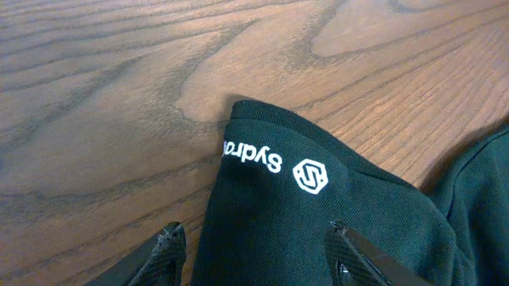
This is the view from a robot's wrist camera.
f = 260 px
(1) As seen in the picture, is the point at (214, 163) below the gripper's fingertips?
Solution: no
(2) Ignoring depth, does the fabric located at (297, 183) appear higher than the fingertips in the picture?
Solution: yes
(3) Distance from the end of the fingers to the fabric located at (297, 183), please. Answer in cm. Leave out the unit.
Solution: 4.6
